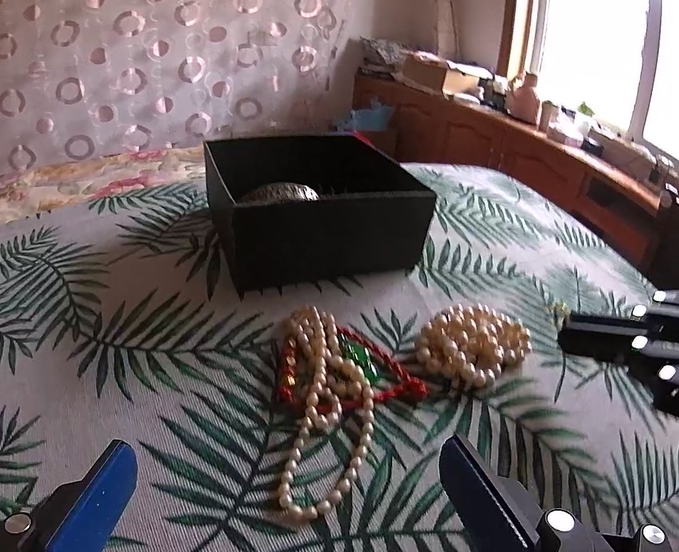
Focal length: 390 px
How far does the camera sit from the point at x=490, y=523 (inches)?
2.8 inches.
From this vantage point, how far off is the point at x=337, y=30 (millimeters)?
1913 millimeters.
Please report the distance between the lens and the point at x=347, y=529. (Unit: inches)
4.6 inches.
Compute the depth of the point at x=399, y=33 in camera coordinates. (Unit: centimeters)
207.4 centimeters.
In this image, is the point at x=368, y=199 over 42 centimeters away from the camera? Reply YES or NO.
NO.
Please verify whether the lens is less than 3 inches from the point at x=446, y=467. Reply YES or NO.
NO.
